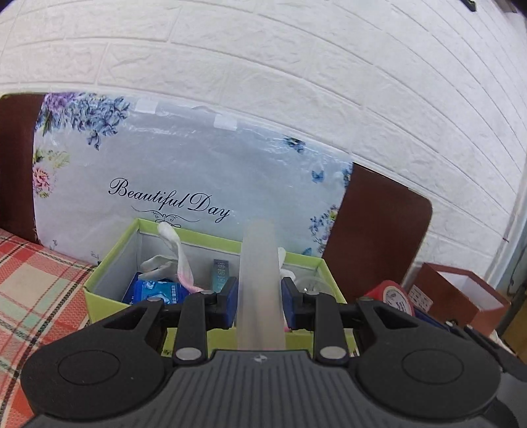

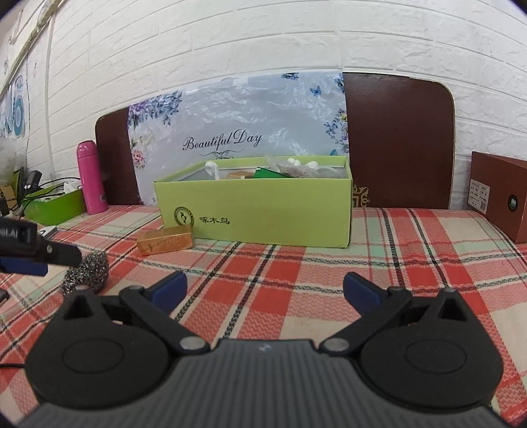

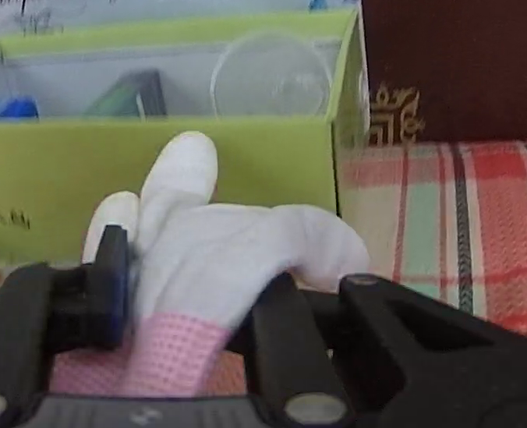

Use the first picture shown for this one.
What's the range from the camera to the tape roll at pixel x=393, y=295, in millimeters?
156
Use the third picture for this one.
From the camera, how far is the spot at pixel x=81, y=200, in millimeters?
268
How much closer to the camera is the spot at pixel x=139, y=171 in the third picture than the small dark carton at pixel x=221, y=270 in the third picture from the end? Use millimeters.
77
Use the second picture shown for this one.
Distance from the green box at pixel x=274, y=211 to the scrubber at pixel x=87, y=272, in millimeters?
239
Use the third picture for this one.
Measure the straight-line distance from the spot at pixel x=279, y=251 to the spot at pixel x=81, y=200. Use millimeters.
189
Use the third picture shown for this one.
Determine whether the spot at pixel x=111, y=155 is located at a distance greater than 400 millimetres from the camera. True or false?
false
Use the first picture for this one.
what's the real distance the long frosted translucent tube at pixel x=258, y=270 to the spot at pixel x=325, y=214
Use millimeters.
231
